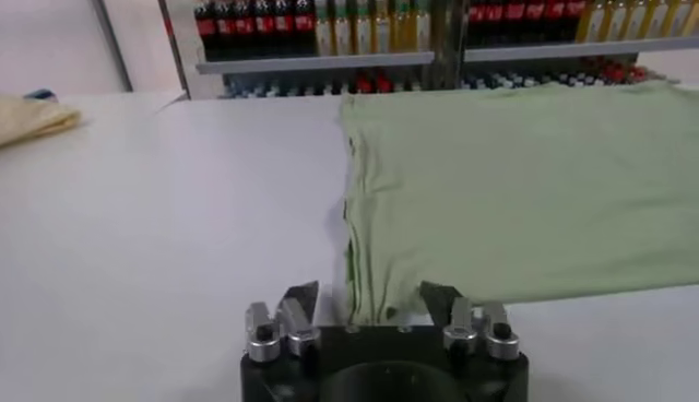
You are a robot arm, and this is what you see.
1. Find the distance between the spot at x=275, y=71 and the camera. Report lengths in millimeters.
Somewhere near 1606 mm.
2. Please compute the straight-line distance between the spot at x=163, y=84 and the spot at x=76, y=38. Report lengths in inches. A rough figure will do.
Straight line: 18 in.
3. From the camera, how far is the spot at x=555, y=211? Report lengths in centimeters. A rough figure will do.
About 31 cm.
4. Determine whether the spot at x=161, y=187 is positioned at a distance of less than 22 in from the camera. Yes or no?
Yes
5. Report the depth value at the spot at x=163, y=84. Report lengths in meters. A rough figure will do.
Around 2.12 m.
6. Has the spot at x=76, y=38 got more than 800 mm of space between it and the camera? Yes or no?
Yes
